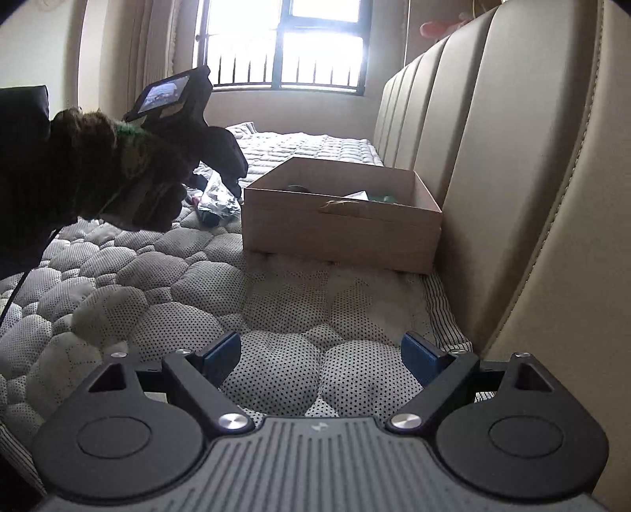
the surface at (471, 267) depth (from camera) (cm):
22.3
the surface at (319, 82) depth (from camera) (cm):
193.6
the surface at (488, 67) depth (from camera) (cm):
20.5
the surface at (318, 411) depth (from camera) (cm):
15.2
